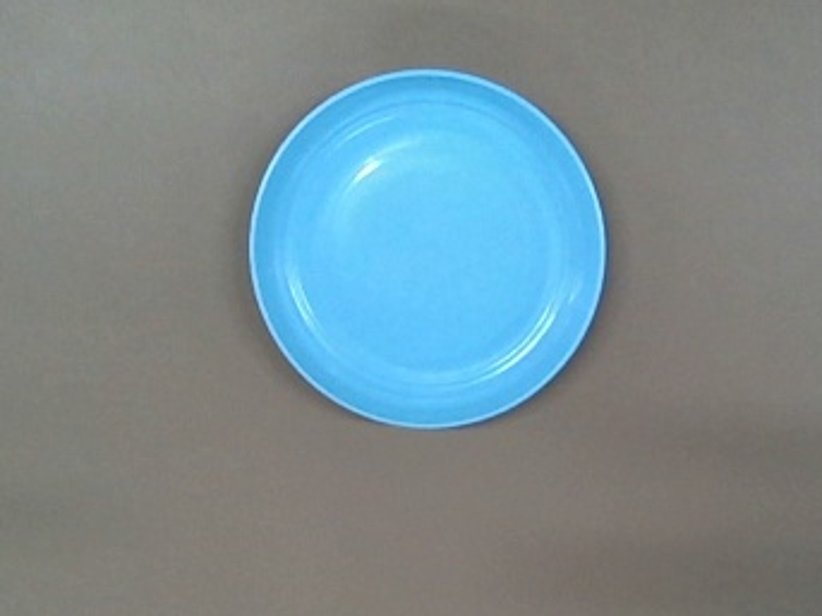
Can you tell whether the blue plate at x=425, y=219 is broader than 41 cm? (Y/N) N
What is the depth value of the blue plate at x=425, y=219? ~53 cm
